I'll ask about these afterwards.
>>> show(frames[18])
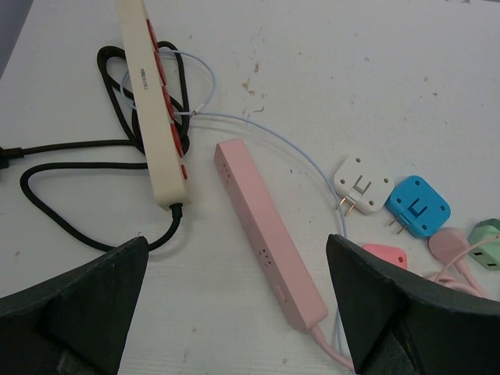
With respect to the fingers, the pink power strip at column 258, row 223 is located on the right.
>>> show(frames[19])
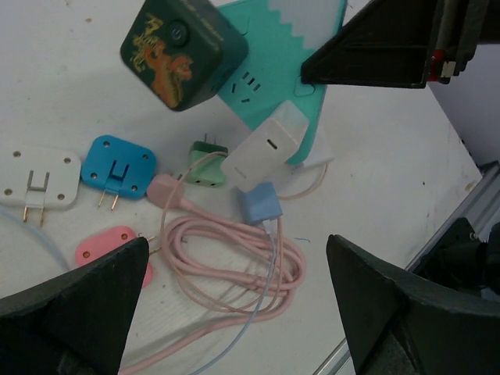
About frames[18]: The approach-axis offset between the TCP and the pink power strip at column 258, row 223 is 9.0 centimetres.
